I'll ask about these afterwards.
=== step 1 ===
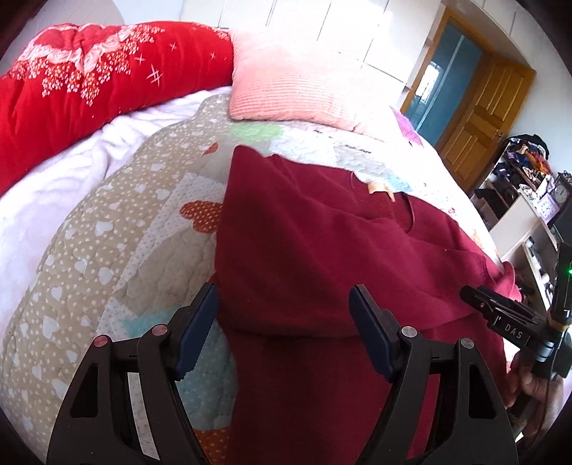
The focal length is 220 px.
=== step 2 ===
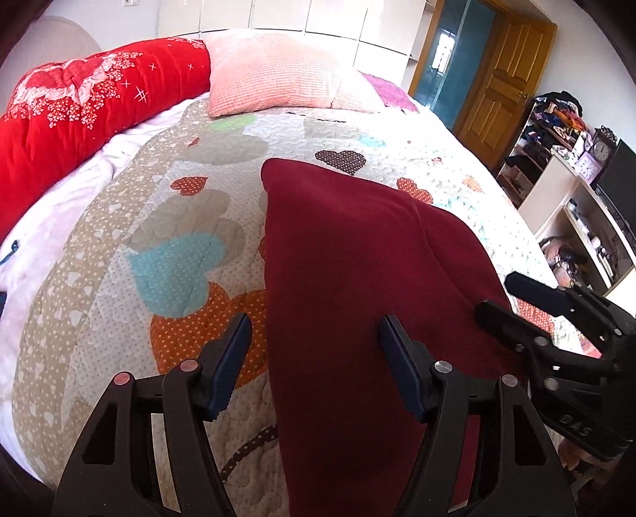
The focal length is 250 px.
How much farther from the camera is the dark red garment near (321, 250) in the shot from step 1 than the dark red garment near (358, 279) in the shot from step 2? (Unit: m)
0.032 m.
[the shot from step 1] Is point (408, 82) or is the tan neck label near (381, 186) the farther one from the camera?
Point (408, 82).
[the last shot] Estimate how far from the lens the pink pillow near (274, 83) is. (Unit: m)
0.372 m.
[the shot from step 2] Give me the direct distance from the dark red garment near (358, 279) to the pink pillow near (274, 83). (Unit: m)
0.433 m.
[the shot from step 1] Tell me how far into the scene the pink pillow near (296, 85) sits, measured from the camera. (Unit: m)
0.310 m.
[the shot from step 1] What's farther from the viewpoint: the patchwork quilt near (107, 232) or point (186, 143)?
Point (186, 143).
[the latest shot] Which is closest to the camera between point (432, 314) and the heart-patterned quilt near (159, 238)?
Point (432, 314).
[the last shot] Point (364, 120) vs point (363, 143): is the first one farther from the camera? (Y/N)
Y.
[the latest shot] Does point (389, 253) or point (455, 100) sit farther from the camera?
Point (455, 100).
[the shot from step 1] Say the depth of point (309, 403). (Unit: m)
0.102 m.
